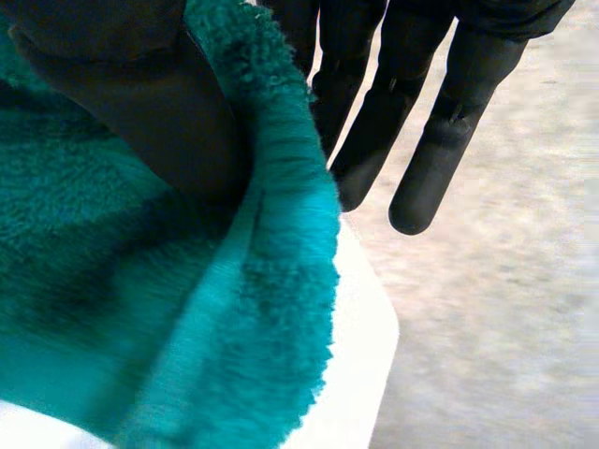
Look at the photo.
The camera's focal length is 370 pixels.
| depth of point (389, 281) | 666 mm. |
| point (469, 432) z distance from camera | 683 mm. |
| camera depth of point (516, 366) | 608 mm. |
| range to point (504, 183) | 540 mm. |
| depth reading for point (525, 173) | 525 mm. |
| depth of point (464, 193) | 567 mm. |
